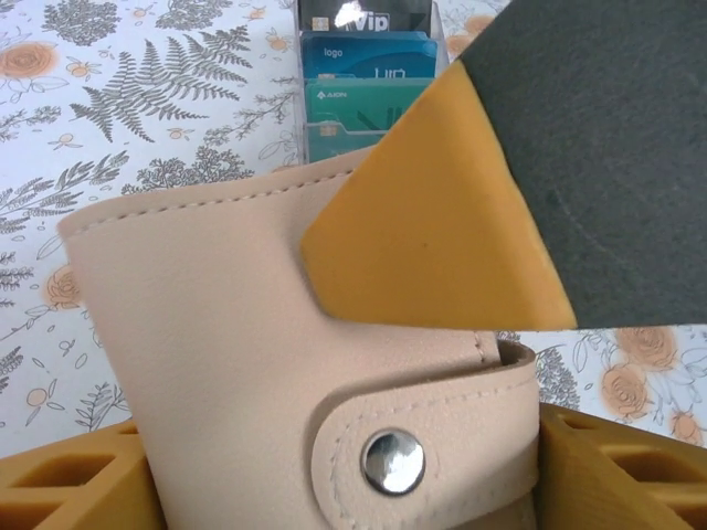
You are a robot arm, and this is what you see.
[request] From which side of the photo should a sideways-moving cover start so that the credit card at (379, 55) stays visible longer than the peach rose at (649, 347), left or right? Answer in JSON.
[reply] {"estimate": "right"}
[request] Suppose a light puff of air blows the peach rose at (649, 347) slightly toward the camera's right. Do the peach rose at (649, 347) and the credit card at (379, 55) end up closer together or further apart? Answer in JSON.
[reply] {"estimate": "further apart"}
